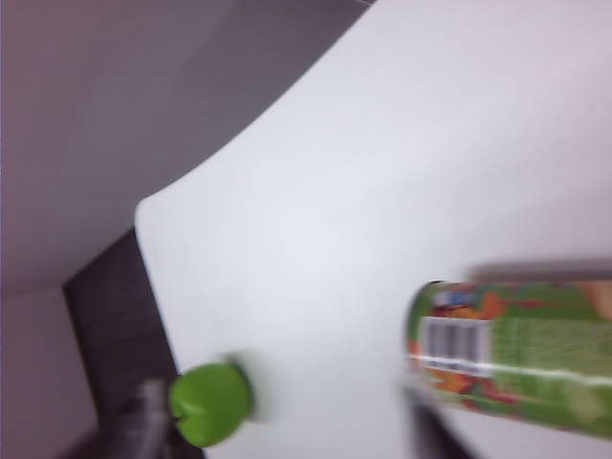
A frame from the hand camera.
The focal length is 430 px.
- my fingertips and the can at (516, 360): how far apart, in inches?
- Estimated at 5.1 in.
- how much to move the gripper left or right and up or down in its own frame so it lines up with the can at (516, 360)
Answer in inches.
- Move the gripper 3.7 in right and 2.4 in down.
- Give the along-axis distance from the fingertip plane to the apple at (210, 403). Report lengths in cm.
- 20.9 cm along the approach axis.
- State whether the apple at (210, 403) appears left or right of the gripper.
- Left, that's it.
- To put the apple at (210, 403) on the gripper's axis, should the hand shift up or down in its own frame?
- Move down.
